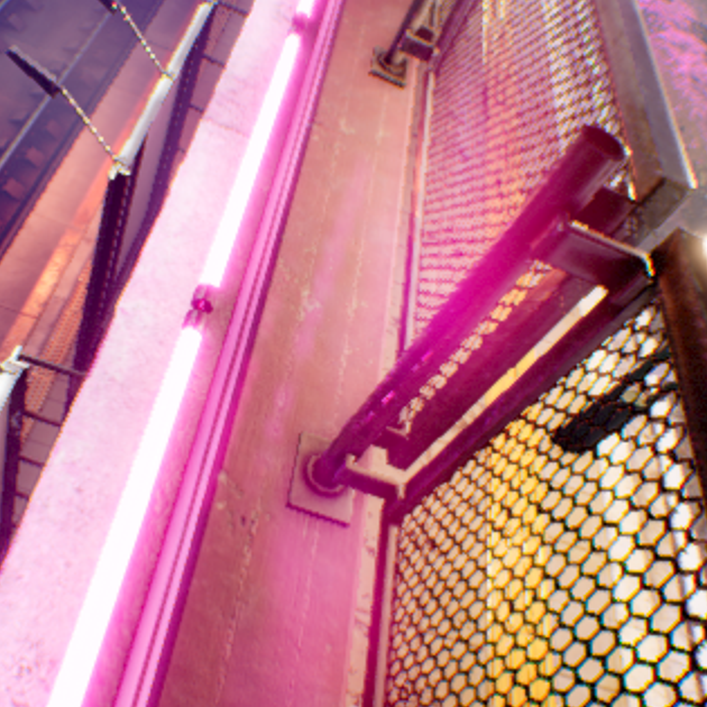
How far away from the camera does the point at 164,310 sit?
330 centimetres

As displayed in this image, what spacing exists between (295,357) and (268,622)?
2.94 feet

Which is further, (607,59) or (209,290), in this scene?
(209,290)

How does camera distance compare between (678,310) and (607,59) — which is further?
(607,59)

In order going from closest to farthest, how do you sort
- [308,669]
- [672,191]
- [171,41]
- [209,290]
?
1. [672,191]
2. [308,669]
3. [209,290]
4. [171,41]

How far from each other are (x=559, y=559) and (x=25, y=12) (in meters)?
17.6

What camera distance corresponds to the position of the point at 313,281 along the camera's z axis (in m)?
2.69

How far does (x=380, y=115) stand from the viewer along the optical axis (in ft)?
11.7

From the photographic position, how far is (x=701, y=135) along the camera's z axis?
8.18 meters

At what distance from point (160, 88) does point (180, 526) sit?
12.8 ft

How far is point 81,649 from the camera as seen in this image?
1.84 metres

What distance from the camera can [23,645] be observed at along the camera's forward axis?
227 cm

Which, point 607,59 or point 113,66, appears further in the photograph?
point 113,66

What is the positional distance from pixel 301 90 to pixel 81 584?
356 cm

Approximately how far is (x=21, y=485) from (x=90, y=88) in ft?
33.7

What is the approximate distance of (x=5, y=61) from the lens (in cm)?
1487

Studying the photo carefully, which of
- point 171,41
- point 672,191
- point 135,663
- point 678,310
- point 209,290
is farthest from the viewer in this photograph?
point 171,41

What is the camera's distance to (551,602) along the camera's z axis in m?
3.56

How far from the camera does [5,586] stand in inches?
92.1

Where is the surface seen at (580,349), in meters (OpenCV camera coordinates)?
(0.43, -0.01, 1.44)

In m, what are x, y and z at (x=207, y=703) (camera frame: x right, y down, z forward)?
(-0.36, 0.85, 1.70)

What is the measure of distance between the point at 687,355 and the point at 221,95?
3916 mm

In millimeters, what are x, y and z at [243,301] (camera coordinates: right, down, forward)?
(-511, -231, 3192)
